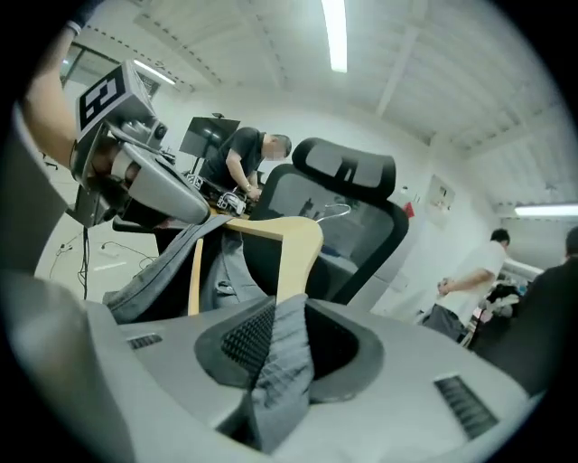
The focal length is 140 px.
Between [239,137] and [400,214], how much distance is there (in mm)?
1104

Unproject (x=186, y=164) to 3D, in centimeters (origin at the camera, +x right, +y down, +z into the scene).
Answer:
(-212.1, -133.5, 221.0)

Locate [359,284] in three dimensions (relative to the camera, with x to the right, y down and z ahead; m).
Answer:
(0.190, 0.150, 0.336)

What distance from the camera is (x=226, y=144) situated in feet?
2.984

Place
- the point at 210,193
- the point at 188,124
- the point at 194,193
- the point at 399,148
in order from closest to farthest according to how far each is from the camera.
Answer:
1. the point at 194,193
2. the point at 210,193
3. the point at 399,148
4. the point at 188,124

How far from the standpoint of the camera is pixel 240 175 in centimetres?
94.1

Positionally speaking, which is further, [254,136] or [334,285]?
[254,136]

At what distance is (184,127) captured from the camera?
7.213 ft

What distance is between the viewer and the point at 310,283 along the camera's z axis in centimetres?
38.6

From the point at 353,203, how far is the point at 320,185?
0.134 meters

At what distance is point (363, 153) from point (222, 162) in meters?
0.993

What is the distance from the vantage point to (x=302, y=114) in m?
1.691

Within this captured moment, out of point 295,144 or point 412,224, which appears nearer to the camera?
point 412,224

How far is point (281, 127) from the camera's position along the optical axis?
177.7 centimetres

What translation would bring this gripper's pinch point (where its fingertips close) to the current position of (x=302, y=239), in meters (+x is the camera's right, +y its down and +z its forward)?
(0.018, -0.044, 0.028)

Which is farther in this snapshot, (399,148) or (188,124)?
(188,124)

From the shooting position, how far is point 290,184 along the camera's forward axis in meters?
0.505

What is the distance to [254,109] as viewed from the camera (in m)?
1.855

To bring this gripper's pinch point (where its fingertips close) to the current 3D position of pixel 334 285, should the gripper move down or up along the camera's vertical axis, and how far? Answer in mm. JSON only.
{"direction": "down", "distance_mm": 108}

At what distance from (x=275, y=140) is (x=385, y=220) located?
1.031 m

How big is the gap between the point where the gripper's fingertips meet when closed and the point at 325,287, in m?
0.309

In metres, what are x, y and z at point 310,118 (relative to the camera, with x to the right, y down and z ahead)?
(0.287, -1.635, 1.671)

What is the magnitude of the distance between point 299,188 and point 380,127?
205.9cm

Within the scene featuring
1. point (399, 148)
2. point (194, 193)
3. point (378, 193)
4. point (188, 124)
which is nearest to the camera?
point (194, 193)

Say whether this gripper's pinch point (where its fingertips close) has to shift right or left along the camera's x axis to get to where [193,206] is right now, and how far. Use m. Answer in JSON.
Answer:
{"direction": "left", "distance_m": 0.080}

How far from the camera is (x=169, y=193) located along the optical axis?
9.0 centimetres

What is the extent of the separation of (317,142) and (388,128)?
6.543 feet
